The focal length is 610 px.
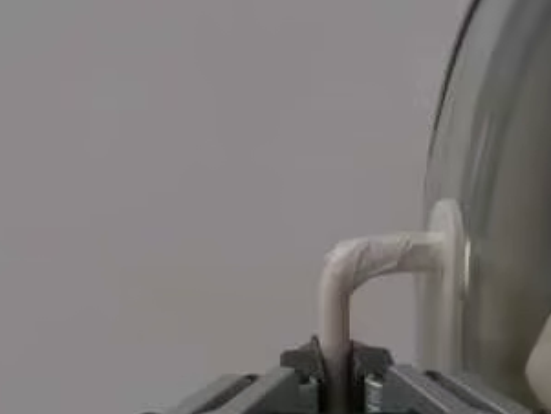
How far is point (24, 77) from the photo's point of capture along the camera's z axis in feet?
1.76

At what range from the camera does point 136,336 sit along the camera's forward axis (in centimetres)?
51.5

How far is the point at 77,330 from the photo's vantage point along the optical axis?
1.682 feet

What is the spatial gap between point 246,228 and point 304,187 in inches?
2.47

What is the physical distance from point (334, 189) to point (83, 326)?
245 mm

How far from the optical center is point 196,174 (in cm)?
53.5

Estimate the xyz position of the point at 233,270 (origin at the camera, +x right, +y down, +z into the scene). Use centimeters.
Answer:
(-3.6, 5.5, 52.5)

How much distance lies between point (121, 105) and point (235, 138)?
10.4cm

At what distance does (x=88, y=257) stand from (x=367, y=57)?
30.4cm

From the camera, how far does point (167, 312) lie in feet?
1.70

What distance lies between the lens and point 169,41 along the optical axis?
0.55m

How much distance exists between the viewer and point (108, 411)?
0.51 metres

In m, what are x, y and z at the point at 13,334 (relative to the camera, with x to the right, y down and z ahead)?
(-0.219, 0.107, 0.510)

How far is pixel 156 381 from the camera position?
1.677 feet

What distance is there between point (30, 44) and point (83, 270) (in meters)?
0.20

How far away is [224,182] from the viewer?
0.54 m

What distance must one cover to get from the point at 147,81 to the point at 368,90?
0.652 ft

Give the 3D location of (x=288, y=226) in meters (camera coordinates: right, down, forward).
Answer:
(0.012, 0.017, 0.532)
